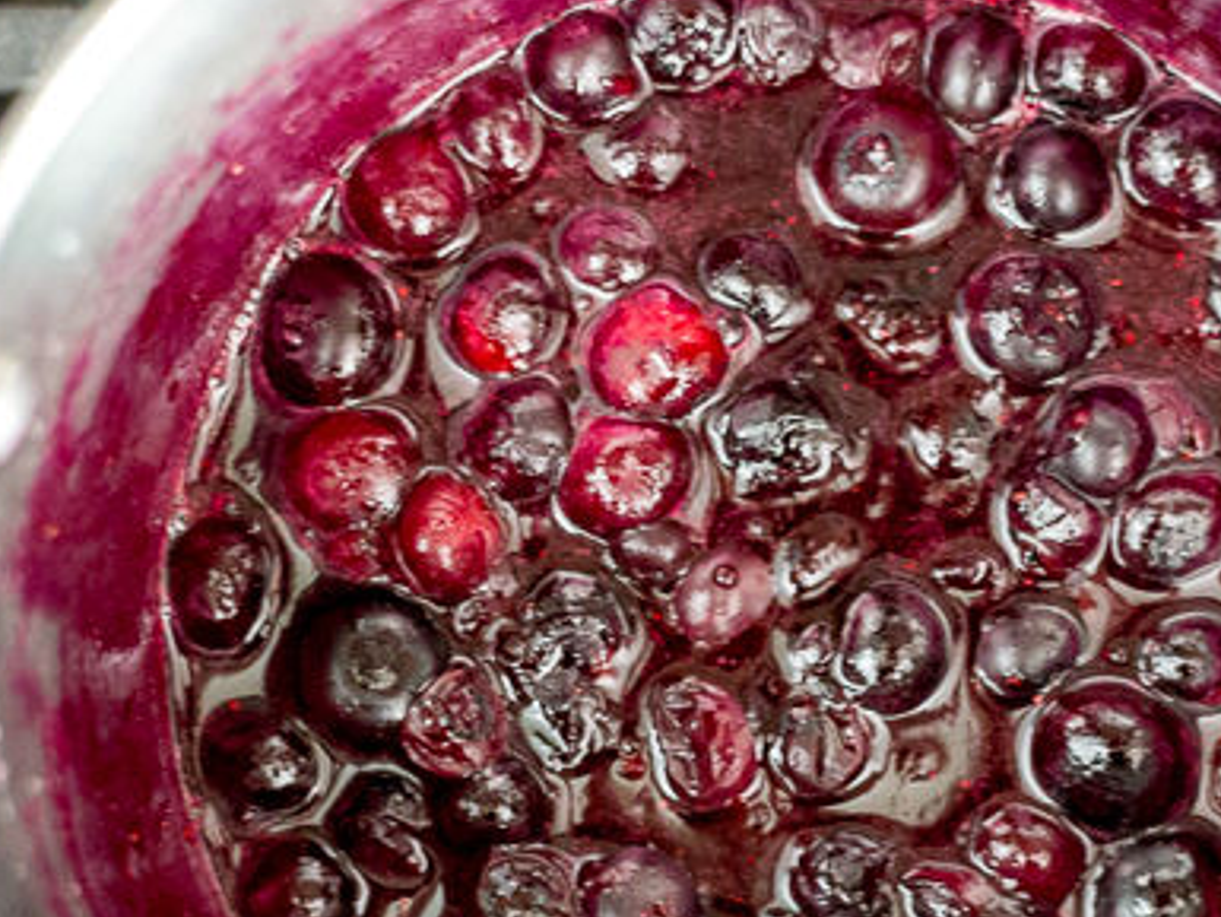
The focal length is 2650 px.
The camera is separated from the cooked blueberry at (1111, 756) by 24.9 centimetres.
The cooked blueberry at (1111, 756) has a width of 1.6 centimetres.
